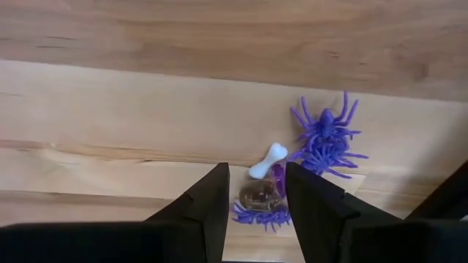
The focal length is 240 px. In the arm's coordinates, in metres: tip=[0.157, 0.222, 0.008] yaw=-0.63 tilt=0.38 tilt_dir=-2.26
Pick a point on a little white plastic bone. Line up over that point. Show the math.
Little white plastic bone: pixel (268, 161)
Going straight down, the gripper lands at: (260, 146)
Offset right in the picture ~ 0.006 m
Offset up in the picture ~ -0.009 m
Picture right, in the arm's axes = (cos(yaw), sin(yaw)) = (cos(-0.63), sin(-0.63)) = (0.808, -0.589)
Picture up, in the arm's axes = (-sin(yaw), cos(yaw)) = (0.589, 0.808)
Move = offset right * picture right + offset up * picture up = 0.006 * (0.808, -0.589) + (-0.009) * (0.589, 0.808) = (0.000, -0.011) m
Goal = tip + move = (0.157, 0.222) + (0.000, -0.011) = (0.157, 0.211) m
Length of the move = sqrt(0.000**2 + (-0.011)**2) = 0.011 m
Already lined up (within 0.02 m)? 0.011 < 0.02, so yes
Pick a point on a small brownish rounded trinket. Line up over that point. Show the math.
Small brownish rounded trinket: pixel (257, 195)
Going straight down, the gripper lands at: (260, 146)
Offset right in the picture ~ 0.002 m
Offset up in the picture ~ -0.040 m
Picture right, in the arm's axes = (cos(yaw), sin(yaw)) = (cos(-0.63), sin(-0.63)) = (0.808, -0.589)
Picture up, in the arm's axes = (-sin(yaw), cos(yaw)) = (0.589, 0.808)
Move = offset right * picture right + offset up * picture up = 0.002 * (0.808, -0.589) + (-0.040) * (0.589, 0.808) = (-0.022, -0.033) m
Goal = tip + move = (0.157, 0.222) + (-0.022, -0.033) = (0.135, 0.189) m
Length of the move = sqrt((-0.022)**2 + (-0.033)**2) = 0.040 m
Already lined up (within 0.02 m)? 0.040 >= 0.02, so no
